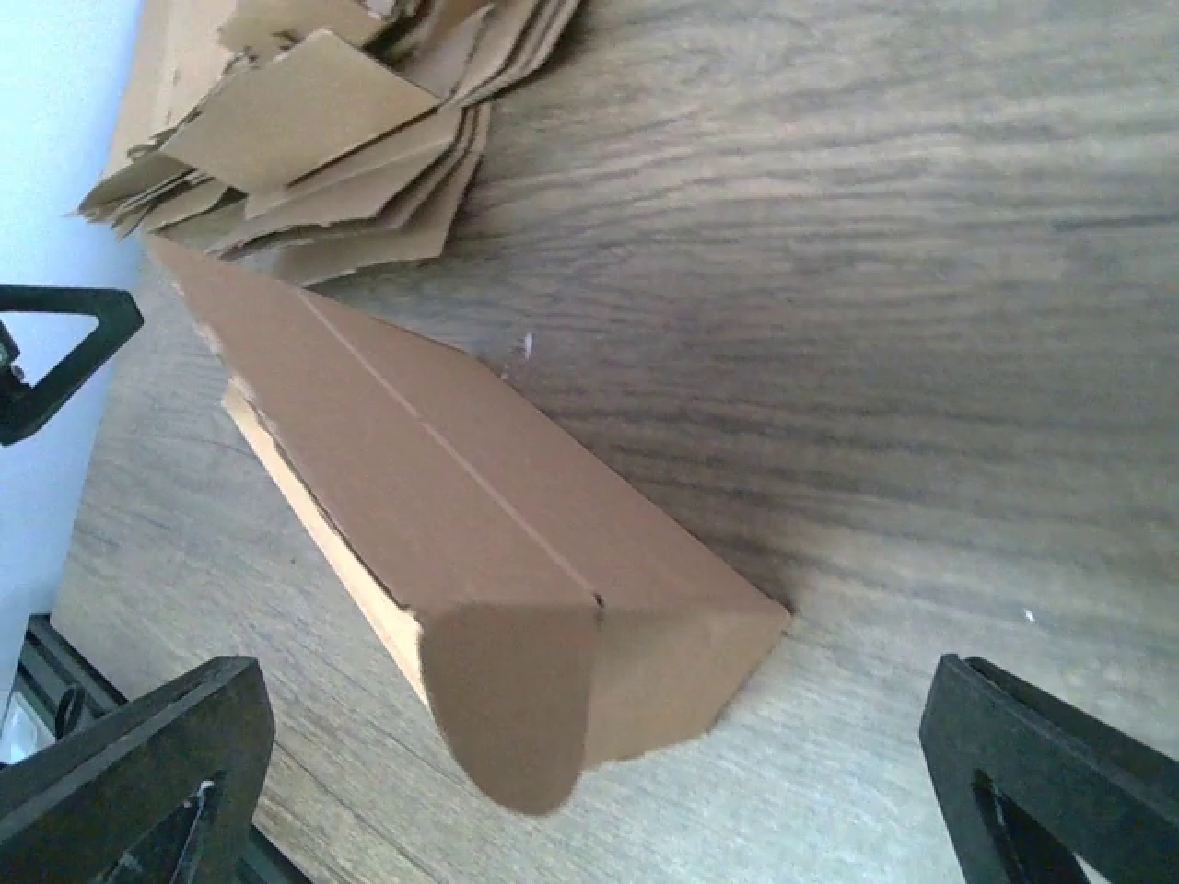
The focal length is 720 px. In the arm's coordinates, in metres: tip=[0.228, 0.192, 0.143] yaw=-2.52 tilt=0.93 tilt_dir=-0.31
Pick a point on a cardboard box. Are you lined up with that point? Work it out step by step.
Cardboard box: at (571, 636)
Going straight down, the gripper lands at: (895, 668)
Offset right in the picture: about -0.029 m
Offset up in the picture: about 0.009 m
Picture right, in the arm's axes = (cos(yaw), sin(yaw)) = (cos(-2.52), sin(-2.52)) = (-0.813, -0.582)
Picture up, in the arm's axes = (-sin(yaw), cos(yaw)) = (0.582, -0.813)
Move = offset right * picture right + offset up * picture up = -0.029 * (-0.813, -0.582) + 0.009 * (0.582, -0.813) = (0.029, 0.010) m
New position = tip + move = (0.228, 0.192) + (0.029, 0.010) = (0.257, 0.202) m
Length of the move = sqrt(0.029^2 + 0.010^2) = 0.031 m
Lined up (within 0.02 m)? 0.031 >= 0.02, so no
